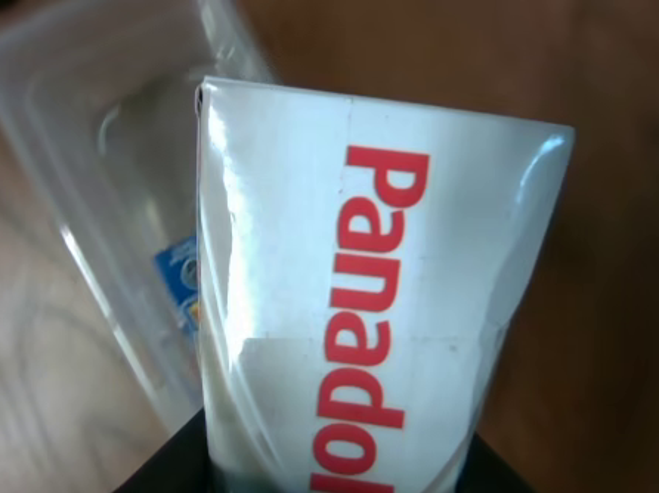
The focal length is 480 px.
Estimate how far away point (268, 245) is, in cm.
6.2
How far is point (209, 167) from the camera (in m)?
0.062
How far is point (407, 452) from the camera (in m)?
0.064
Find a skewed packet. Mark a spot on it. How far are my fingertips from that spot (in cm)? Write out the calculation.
Where the fingertips would meet: at (325, 439), depth ≈ 9.5 cm
Skewed packet: at (378, 200), depth ≈ 5.9 cm
Forward = object depth - fingertip depth = 5.9 - 9.5 = -3.6 cm
Right of the fingertips ≈ 0.7 cm
Down from the fingertips ≈ -4.3 cm
Straight-line distance = √(forward² + right² + down²) = √((-3.6)² + 0.7² + (-4.3)²) = 5.7 cm
